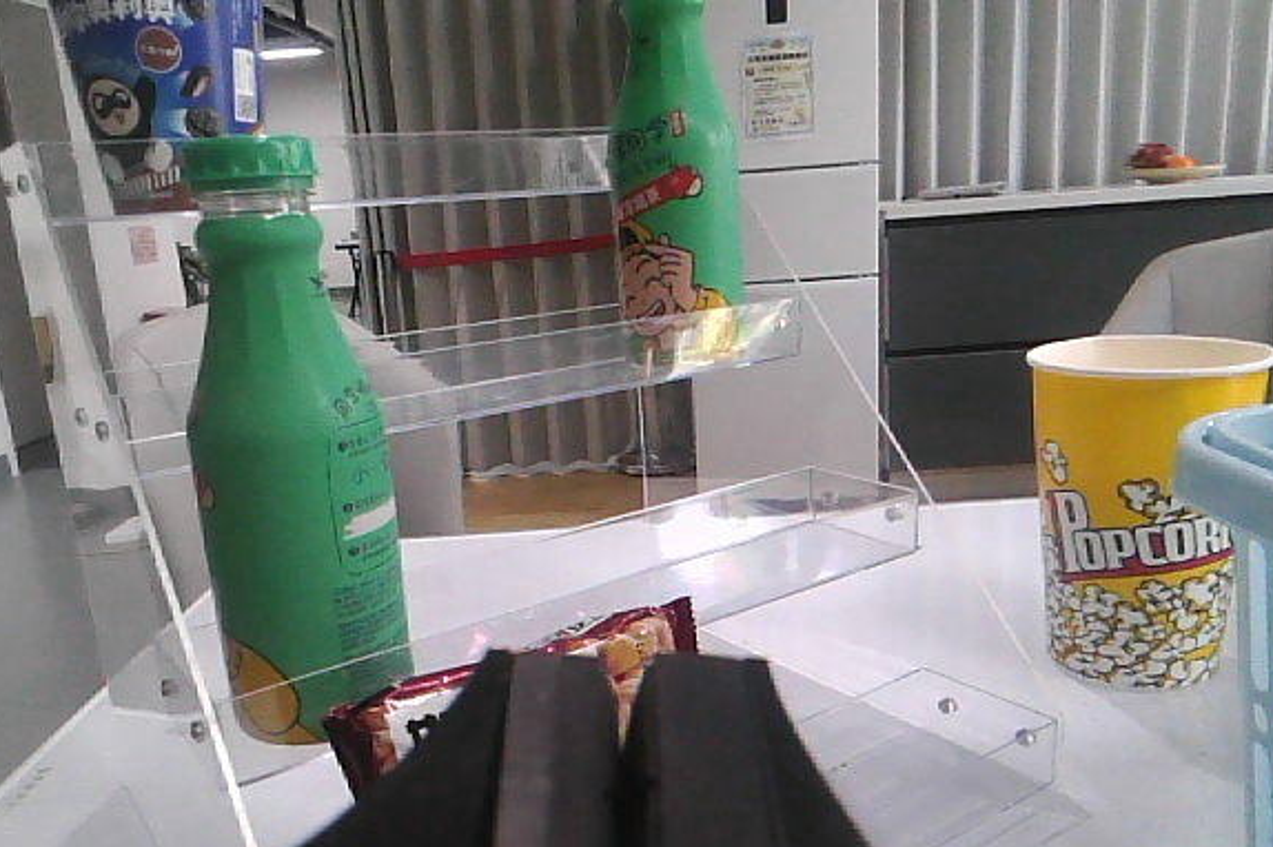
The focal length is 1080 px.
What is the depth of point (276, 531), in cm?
36.2
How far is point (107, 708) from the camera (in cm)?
65.9
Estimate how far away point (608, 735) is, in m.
0.10
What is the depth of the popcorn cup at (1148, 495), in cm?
61.0
